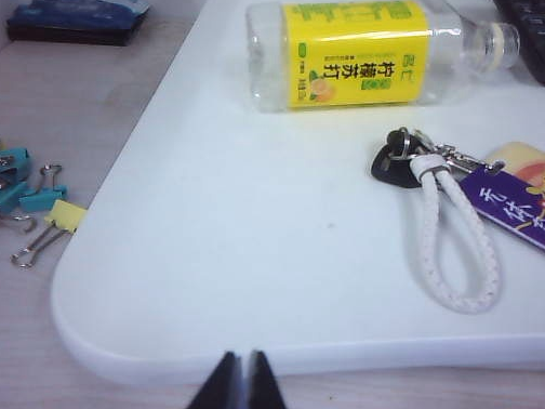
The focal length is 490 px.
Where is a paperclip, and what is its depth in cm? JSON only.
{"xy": [64, 219], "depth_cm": 31.0}
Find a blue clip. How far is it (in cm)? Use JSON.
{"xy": [3, 200], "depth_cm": 31.5}
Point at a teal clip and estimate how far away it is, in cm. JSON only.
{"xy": [42, 199], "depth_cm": 32.1}
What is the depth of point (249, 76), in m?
0.302
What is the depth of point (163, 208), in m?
0.242
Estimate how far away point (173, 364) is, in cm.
18.0
